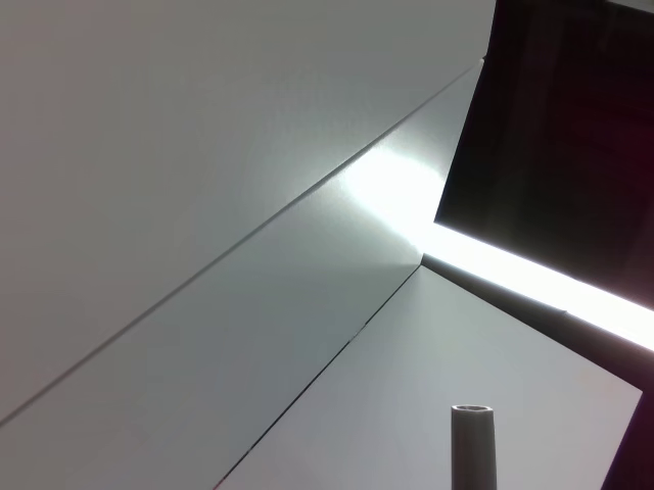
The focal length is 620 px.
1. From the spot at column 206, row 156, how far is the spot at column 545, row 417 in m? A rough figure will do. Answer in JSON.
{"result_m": 0.69}
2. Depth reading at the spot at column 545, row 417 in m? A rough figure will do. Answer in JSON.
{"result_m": 0.91}
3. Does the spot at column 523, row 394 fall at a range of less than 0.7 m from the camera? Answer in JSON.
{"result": false}
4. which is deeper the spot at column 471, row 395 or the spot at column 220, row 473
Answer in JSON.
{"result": "spot at column 471, row 395"}
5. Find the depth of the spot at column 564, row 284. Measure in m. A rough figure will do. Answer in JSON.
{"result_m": 3.15}
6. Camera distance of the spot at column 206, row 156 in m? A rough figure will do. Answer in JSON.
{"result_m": 0.45}
